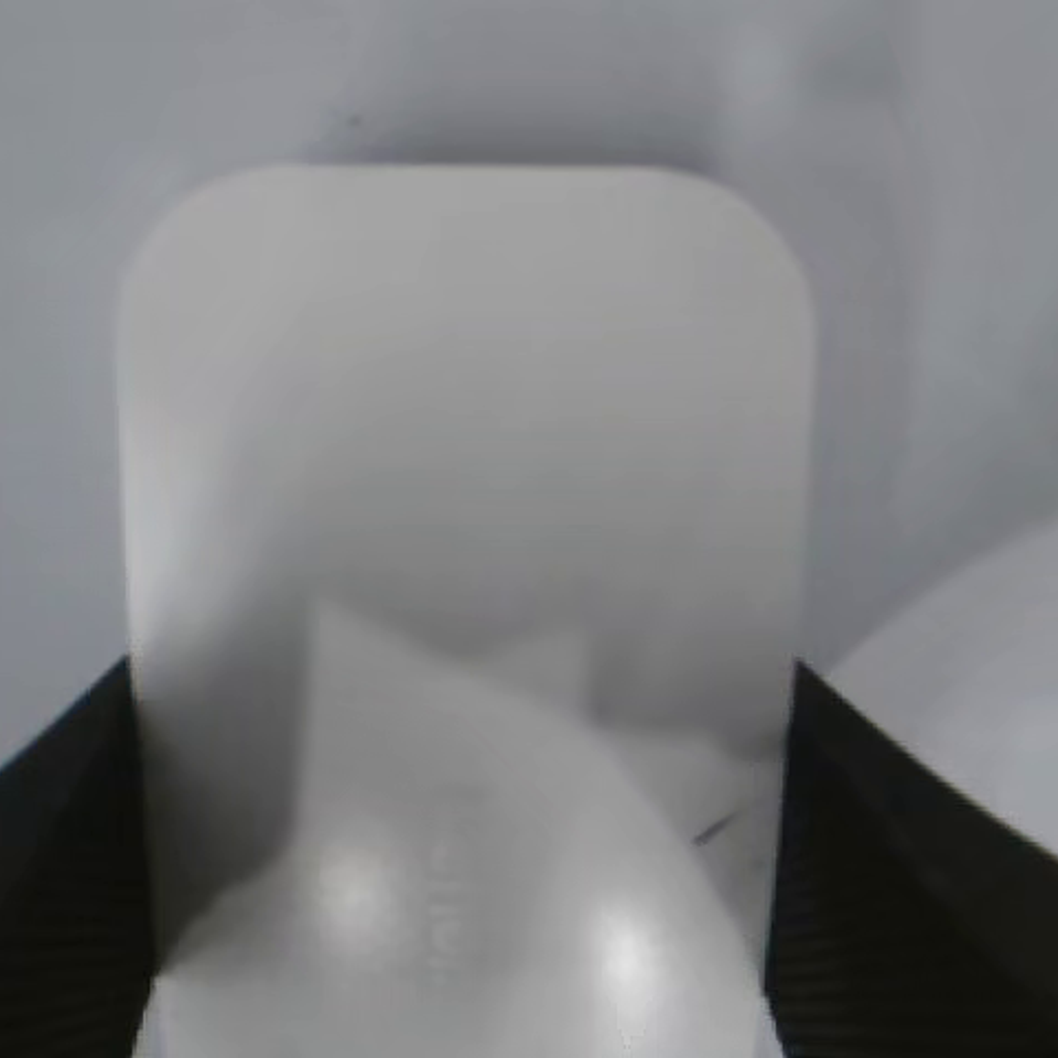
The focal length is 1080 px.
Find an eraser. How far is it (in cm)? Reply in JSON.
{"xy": [461, 508], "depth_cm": 9.7}
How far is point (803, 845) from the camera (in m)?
0.10
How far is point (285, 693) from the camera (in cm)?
10.0
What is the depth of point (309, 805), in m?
0.10
